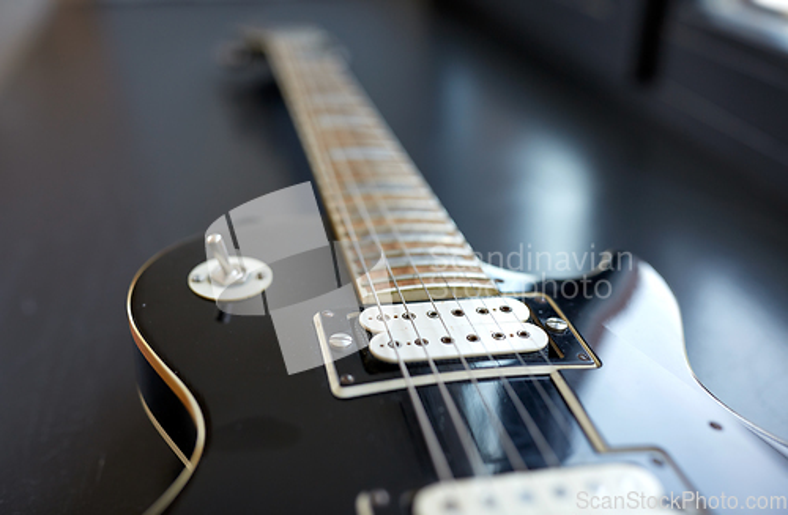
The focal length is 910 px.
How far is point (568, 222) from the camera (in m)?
0.698
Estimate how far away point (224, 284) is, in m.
0.503
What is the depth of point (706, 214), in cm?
69.5
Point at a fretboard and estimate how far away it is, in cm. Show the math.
Position in the image: (371, 183)
Endpoints: (279, 32), (440, 296)
Apparent span = √((440 − 279)² + (296 − 32)²) = 309 px
Real span ≈ 22.0 cm
Depth = focal length × real span / apparent span = 910 × 22.0 / 309 = 64.8 cm
